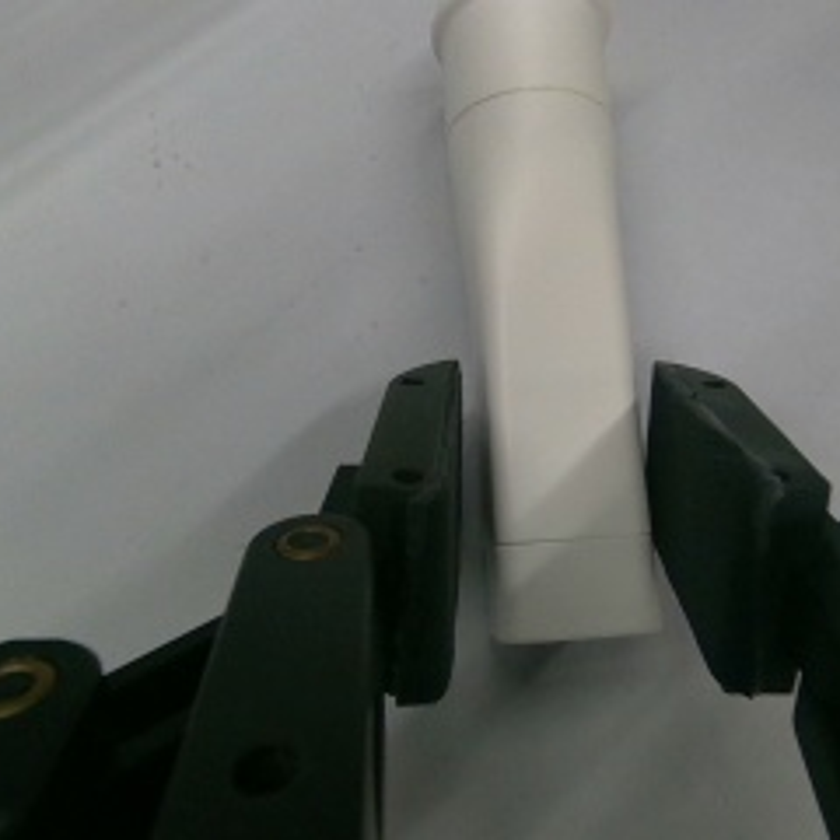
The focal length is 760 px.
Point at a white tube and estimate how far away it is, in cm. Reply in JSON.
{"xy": [558, 334], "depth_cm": 8.7}
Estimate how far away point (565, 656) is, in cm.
10.8
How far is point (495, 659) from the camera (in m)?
0.107
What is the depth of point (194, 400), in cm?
11.2
